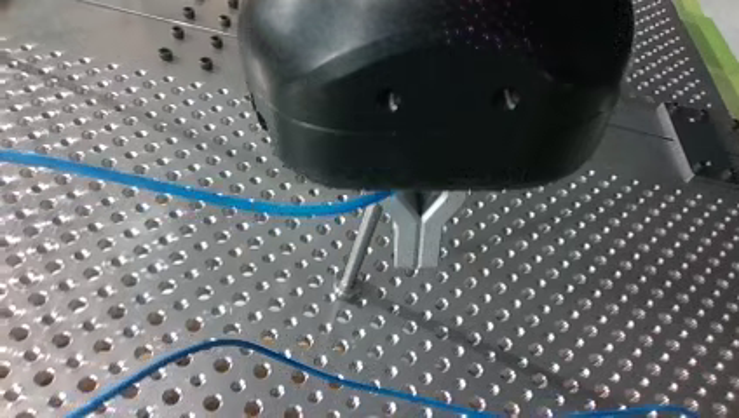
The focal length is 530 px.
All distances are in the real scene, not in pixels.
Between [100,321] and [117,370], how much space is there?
2.8cm

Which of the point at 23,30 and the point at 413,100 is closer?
the point at 413,100

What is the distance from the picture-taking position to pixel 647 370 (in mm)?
336

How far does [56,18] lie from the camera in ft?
1.342

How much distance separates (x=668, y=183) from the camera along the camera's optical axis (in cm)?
45.4

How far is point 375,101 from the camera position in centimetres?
7.8

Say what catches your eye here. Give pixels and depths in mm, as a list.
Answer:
- post [358, 253]: 290 mm

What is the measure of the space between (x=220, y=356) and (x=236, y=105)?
20.0cm

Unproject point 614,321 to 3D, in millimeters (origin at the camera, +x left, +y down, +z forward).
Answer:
(-159, 67, 353)

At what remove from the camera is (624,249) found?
0.395 m

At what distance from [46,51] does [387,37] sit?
40.8cm

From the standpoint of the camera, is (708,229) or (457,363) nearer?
(457,363)

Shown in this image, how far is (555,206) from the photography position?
1.334ft

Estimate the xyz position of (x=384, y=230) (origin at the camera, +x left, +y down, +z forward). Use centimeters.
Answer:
(-0.7, 0.7, 35.6)

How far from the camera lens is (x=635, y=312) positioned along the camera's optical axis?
1.199 feet

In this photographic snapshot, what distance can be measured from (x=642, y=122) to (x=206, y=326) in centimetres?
43.1

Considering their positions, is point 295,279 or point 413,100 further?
point 295,279

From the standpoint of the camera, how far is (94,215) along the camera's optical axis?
313mm
